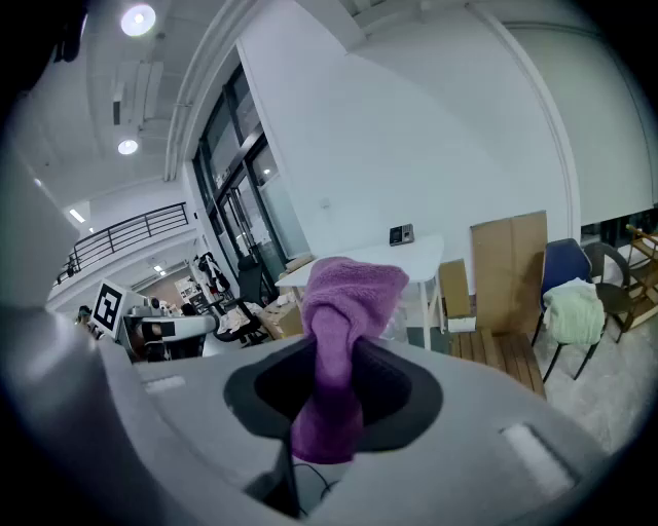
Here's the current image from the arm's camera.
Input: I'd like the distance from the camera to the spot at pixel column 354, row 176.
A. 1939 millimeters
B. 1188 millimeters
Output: B
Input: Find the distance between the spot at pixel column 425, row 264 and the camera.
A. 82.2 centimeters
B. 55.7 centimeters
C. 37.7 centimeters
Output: B
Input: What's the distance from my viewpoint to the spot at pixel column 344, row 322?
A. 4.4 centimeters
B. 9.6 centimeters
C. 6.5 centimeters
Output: B
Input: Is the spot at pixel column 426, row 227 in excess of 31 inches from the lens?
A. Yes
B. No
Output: A
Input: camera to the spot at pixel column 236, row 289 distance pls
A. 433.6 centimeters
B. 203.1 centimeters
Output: A
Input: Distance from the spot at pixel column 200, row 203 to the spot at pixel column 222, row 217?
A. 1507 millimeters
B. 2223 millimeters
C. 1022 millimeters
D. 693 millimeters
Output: A
